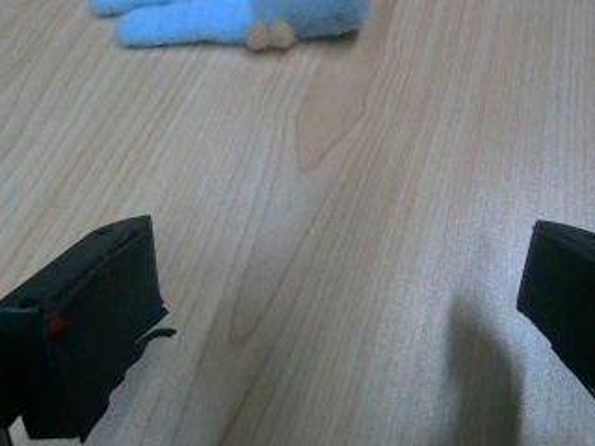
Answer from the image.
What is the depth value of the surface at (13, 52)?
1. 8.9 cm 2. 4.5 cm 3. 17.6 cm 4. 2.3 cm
3
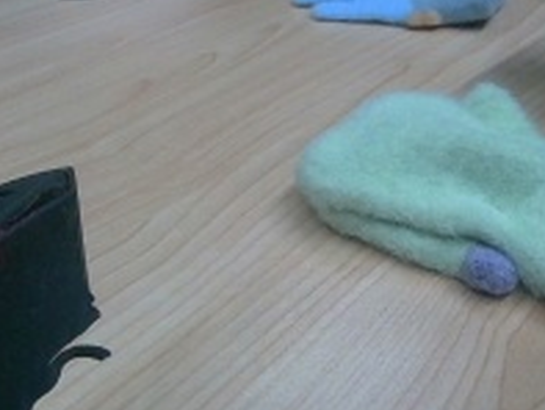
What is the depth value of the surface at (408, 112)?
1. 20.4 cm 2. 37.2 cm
1
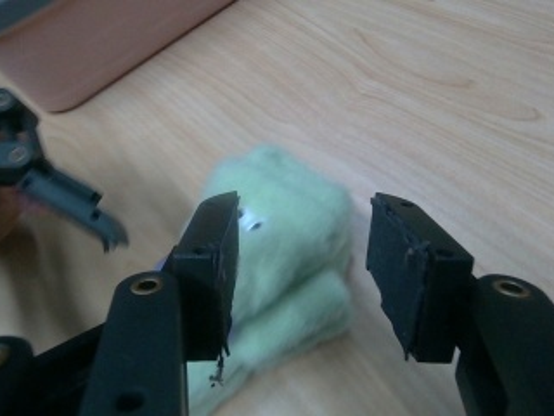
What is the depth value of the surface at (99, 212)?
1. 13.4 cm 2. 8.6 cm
1
